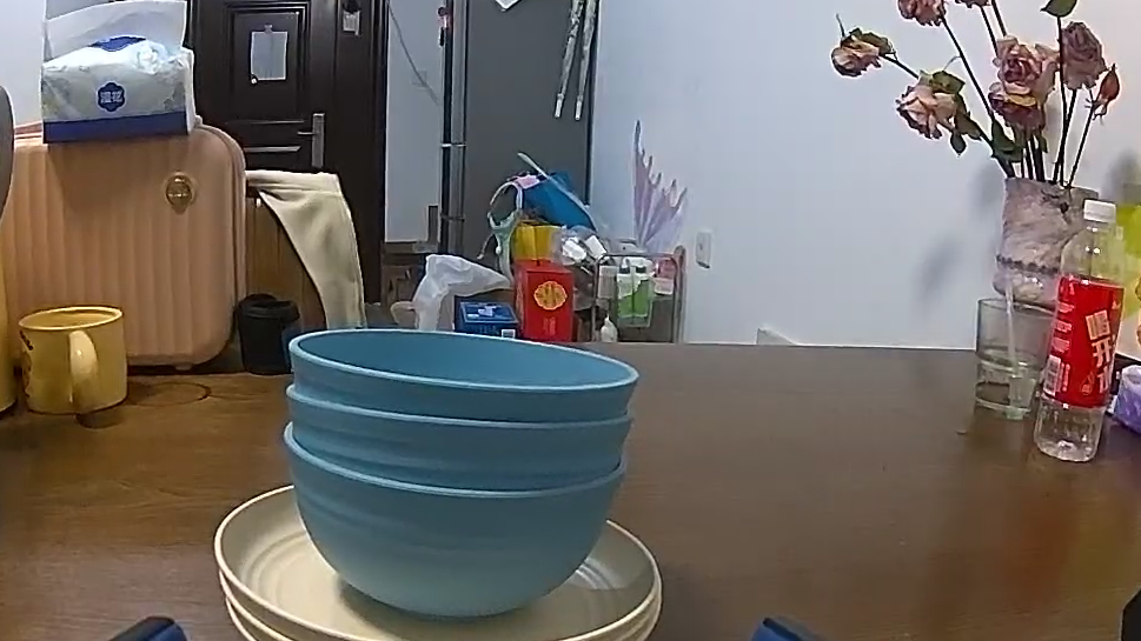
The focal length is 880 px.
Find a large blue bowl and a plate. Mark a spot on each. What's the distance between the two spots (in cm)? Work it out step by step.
Large blue bowl: at (419, 449), depth ≈ 31.7 cm
Plate: at (270, 561), depth ≈ 40.9 cm
Offset across the image ≈ 9.7 cm
Depth offset = 40.9 - 31.7 = 9.2 cm
Straight-line distance = sqrt(offset across the image^2 + depth offset^2) = sqrt(9.7^2 + 9.2^2) = 13.4 cm
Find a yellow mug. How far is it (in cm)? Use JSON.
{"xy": [73, 349], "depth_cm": 65.9}
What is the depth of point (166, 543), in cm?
48.1
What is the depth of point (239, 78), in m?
4.831
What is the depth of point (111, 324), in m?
0.710
